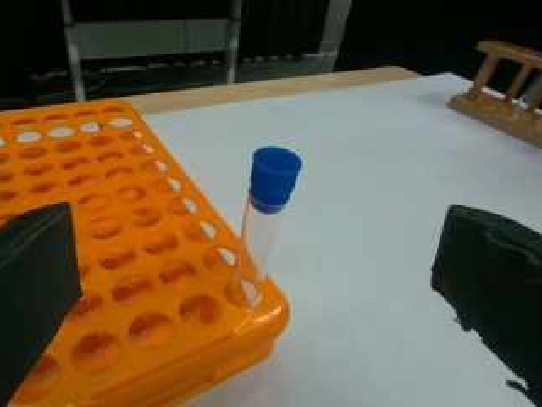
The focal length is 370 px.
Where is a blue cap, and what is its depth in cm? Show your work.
Pixel: (276, 161)
Endpoints: (272, 206), (278, 147)
Apparent size = √((278 − 272)² + (206 − 147)²) = 59 px
True size ≈ 2.0 cm
Depth = focal length × true size ÷ apparent size = 370 × 2.0 ÷ 59 = 12.5 cm
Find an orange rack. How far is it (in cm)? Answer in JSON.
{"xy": [156, 338], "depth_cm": 15.2}
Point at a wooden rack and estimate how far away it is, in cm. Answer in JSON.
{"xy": [522, 121], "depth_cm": 44.3}
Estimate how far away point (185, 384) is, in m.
0.15
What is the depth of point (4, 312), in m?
0.06
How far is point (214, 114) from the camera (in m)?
0.42
